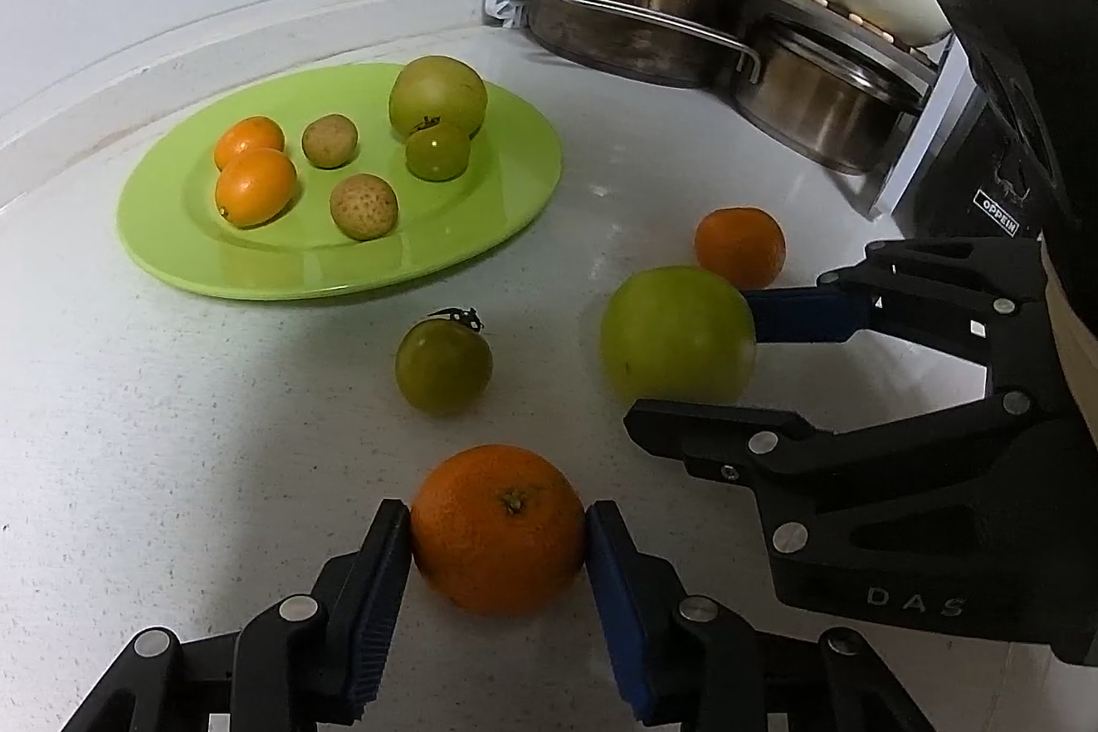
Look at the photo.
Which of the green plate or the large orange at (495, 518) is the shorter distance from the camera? That would be the large orange.
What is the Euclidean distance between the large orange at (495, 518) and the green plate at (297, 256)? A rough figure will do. Somewhere around 5 in.
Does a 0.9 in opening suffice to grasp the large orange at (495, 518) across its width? No
